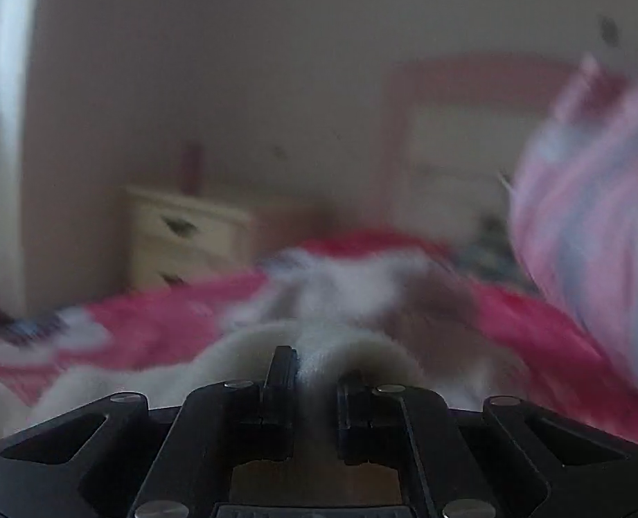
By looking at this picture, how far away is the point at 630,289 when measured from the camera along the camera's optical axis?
2.063 ft

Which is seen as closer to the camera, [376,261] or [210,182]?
[376,261]

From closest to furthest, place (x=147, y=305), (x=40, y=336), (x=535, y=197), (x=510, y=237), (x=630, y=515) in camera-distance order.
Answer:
(x=630, y=515), (x=40, y=336), (x=147, y=305), (x=535, y=197), (x=510, y=237)

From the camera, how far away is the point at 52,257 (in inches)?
63.81

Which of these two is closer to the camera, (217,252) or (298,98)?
(217,252)

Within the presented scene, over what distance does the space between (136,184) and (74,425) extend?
1.73 m

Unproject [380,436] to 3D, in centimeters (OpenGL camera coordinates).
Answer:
(1.2, -3.5, -9.8)

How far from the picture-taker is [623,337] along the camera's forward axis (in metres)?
0.65

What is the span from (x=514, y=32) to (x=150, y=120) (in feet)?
4.21

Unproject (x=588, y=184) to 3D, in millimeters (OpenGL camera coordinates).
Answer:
(452, 122, -784)

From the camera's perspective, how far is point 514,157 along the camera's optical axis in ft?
4.21

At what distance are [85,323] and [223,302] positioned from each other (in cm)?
22.6

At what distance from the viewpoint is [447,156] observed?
4.585ft

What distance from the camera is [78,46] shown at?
1.51m

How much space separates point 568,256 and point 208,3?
1694 millimetres

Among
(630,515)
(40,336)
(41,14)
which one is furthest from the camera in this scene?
(41,14)

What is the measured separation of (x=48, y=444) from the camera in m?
0.08

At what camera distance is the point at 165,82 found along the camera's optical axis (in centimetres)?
181.4

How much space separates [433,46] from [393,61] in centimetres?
13.5

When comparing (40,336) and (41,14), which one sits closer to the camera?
(40,336)

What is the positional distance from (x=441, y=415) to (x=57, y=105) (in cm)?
175.0

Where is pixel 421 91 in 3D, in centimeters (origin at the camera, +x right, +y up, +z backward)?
(29.9, 48.7, -144.0)

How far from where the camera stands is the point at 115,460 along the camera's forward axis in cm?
7.9
